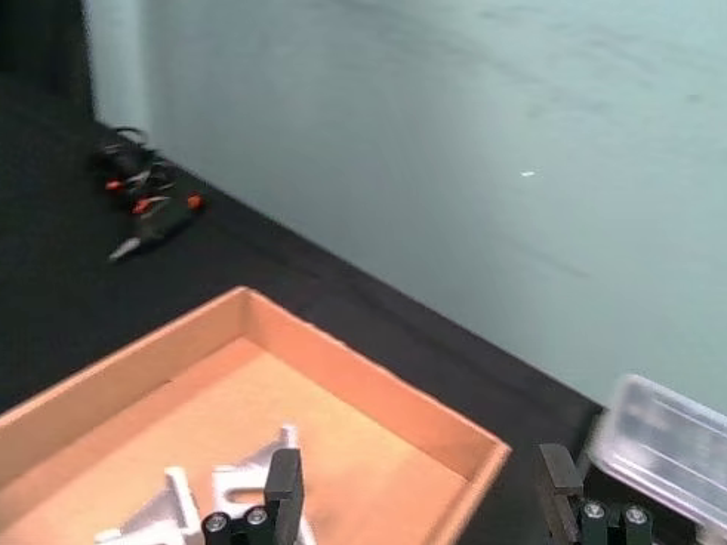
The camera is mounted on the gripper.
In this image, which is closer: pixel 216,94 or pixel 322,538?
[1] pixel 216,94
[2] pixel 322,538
[2]

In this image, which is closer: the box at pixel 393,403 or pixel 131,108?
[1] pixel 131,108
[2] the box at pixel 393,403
[2]

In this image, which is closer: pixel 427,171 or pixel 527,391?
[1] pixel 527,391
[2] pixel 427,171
[1]

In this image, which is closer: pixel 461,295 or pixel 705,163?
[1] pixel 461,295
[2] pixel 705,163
[2]

